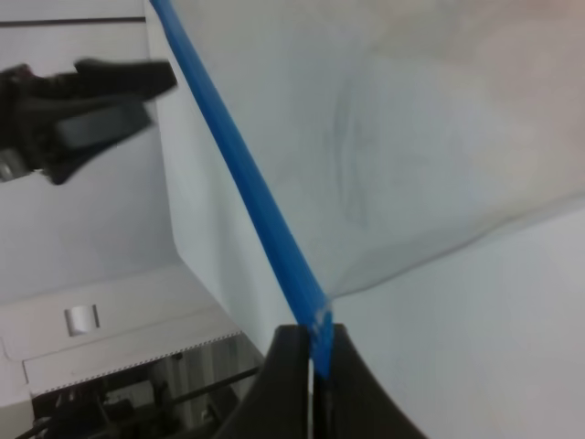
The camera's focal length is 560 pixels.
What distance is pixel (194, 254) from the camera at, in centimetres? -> approximately 70.4 cm
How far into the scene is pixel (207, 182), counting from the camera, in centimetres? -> approximately 60.5 cm
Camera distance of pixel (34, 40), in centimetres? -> approximately 68.7 cm
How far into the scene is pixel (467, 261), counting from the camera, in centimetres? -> approximately 28.3 cm
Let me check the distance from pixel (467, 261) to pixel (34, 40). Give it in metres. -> approximately 0.620 m
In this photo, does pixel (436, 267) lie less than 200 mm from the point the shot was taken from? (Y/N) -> N
